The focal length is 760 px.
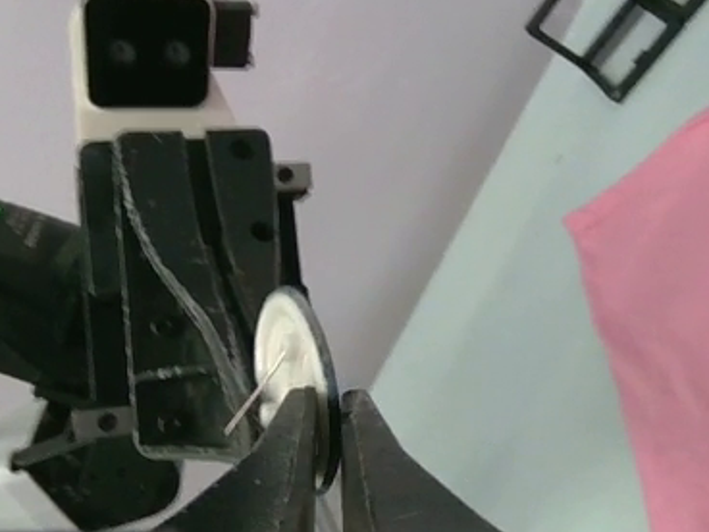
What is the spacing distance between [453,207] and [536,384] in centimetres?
28.5

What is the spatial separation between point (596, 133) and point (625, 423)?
0.26 metres

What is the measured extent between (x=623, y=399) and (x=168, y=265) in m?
0.31

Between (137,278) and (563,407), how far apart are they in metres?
0.34

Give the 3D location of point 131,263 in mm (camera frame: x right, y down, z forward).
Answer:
(-65, -1, 219)

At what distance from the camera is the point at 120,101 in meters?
0.26

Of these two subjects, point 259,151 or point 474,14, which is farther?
point 474,14

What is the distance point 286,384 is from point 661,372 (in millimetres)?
310

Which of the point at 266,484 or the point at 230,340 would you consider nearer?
the point at 266,484

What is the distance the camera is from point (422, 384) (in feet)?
2.14

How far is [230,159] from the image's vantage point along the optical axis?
0.779 ft

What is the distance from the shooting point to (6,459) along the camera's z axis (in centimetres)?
34.7

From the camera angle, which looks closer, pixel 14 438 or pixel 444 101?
pixel 14 438

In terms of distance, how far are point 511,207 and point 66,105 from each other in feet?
1.28

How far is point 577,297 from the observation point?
518mm

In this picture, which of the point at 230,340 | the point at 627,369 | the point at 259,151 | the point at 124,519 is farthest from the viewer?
the point at 627,369

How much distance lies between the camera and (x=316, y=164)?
716 millimetres

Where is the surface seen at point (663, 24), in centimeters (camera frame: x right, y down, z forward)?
(22.7, -17.7, 57.0)

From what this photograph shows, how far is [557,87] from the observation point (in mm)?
677

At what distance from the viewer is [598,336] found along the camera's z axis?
0.48 meters

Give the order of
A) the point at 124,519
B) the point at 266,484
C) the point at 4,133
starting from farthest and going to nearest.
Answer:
the point at 4,133 > the point at 124,519 > the point at 266,484

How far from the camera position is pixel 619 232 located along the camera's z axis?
0.50m

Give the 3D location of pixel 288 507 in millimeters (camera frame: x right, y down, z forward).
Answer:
(-8, 28, 86)
